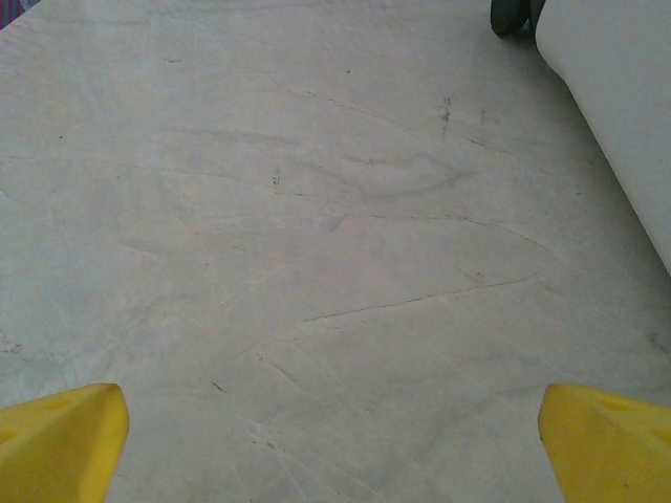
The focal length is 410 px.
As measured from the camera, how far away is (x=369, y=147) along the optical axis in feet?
0.749

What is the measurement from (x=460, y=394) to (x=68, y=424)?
12.0cm

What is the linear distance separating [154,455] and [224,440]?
2.2 cm

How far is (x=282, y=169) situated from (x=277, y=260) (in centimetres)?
5.9

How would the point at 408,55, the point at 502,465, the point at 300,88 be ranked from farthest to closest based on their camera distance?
the point at 408,55
the point at 300,88
the point at 502,465

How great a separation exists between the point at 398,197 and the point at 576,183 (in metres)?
0.098

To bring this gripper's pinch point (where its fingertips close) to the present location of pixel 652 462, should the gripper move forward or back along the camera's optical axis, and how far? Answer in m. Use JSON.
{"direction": "back", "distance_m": 0.030}

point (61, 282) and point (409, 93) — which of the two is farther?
point (409, 93)

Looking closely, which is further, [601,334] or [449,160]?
[449,160]

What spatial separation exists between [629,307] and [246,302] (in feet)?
0.525

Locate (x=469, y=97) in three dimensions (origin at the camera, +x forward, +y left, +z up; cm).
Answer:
(26.4, -9.0, 10.0)

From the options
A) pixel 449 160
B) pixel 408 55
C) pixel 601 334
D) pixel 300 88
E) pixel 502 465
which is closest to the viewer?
pixel 502 465

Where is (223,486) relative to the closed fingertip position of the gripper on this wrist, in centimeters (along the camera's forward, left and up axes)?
(3.3, 3.3, -3.7)

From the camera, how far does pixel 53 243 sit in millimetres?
179

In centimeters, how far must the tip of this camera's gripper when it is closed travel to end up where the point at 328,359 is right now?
6.0

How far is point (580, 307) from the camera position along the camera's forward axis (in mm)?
171

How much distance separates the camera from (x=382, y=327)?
16.1cm

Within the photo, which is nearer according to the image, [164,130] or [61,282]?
[61,282]

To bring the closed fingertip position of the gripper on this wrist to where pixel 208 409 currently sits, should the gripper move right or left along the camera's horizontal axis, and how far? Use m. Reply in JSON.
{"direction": "left", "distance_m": 0.042}

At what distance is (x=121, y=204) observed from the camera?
0.637 feet

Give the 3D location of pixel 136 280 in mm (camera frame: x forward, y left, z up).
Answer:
(169, 80, -11)

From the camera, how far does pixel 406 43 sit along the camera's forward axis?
1.001ft

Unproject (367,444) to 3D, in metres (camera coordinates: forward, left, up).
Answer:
(0.135, -0.012, -0.063)

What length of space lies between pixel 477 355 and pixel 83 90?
10.49 inches

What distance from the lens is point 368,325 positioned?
162 millimetres

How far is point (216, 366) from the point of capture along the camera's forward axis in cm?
14.9

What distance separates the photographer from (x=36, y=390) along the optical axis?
0.141 metres
